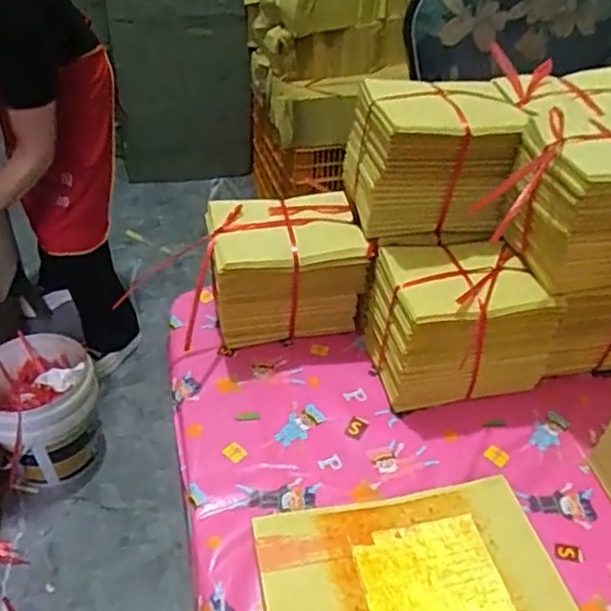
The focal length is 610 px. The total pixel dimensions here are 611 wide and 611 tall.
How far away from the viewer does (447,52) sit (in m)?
1.227

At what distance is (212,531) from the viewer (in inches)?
21.04

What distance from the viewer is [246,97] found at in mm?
2394

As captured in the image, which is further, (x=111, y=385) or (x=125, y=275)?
(x=125, y=275)

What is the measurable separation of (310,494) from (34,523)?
3.425 feet

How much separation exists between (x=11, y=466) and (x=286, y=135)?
1193 mm

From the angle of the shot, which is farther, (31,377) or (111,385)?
(111,385)

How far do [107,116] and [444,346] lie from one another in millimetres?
1023

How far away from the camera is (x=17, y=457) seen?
131.3 centimetres

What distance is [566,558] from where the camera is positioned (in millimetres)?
526

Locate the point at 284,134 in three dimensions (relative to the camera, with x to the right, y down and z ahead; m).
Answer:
(-0.066, -0.530, 1.898)

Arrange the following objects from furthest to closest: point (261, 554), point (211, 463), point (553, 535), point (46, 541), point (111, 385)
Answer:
point (111, 385), point (46, 541), point (211, 463), point (553, 535), point (261, 554)

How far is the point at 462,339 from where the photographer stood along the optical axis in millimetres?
591

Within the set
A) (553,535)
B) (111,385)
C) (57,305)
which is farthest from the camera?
(57,305)

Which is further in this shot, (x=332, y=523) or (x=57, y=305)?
(x=57, y=305)

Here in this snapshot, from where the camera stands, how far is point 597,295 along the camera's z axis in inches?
23.91

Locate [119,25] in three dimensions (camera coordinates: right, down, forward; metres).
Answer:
(-0.689, -1.035, 2.262)

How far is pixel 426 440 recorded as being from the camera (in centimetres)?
61.5

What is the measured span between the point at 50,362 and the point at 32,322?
0.497 metres

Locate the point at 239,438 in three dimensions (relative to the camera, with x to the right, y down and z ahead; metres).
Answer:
(-0.066, 0.133, 0.613)

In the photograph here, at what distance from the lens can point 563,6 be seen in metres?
1.181

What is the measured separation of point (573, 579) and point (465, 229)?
0.353 m

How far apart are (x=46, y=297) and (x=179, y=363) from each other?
132.5 cm
